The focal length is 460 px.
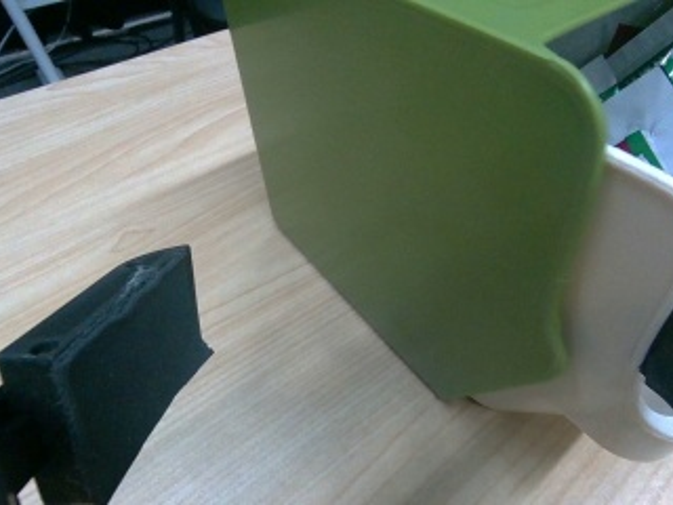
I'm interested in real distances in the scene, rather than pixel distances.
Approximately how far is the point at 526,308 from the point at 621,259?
0.030 metres

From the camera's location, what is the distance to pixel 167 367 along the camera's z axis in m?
0.081

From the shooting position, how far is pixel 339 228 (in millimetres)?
163

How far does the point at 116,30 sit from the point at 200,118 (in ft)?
5.791

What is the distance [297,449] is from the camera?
15.7 centimetres

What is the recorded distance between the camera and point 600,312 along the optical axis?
79 mm

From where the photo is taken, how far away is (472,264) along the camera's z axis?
10.7 centimetres

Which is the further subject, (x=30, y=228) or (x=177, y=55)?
(x=177, y=55)

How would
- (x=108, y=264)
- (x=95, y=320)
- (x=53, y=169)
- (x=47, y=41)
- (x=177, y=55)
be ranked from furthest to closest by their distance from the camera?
(x=47, y=41), (x=177, y=55), (x=53, y=169), (x=108, y=264), (x=95, y=320)

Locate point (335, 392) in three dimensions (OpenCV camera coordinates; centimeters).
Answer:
(0.0, 5.2, 17.0)

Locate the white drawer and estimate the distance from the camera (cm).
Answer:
(642, 316), 7.3 cm

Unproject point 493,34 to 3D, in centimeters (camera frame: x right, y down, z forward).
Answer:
(2.6, -3.6, 7.3)

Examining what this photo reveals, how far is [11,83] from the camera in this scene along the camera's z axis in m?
1.617

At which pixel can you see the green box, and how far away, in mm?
(419, 177), 108 mm

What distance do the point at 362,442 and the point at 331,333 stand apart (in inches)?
1.80

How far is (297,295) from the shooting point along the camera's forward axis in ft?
0.656

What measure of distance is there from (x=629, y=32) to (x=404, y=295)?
11.3 cm

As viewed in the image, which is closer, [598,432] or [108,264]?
[598,432]

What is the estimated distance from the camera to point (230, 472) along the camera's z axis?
0.505 feet
